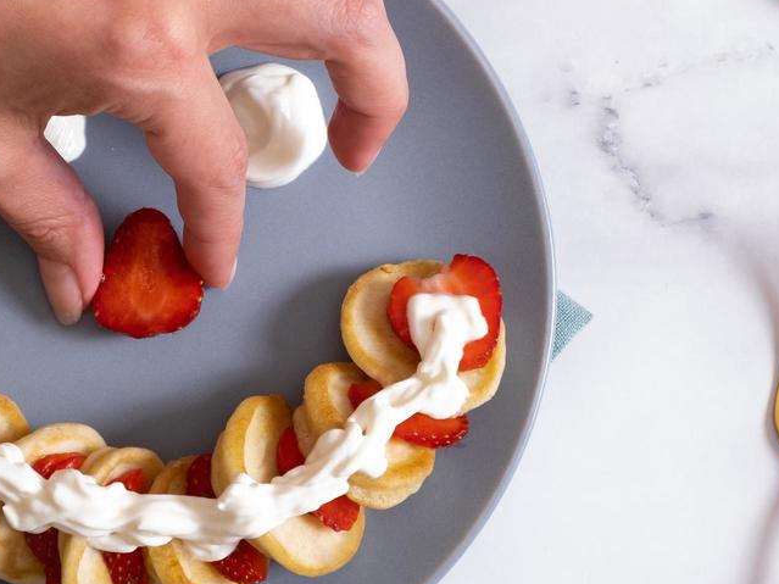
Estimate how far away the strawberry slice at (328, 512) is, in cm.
79.1
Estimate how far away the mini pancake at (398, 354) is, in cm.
79.6
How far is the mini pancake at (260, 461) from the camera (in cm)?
79.0
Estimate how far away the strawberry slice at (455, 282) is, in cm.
79.2
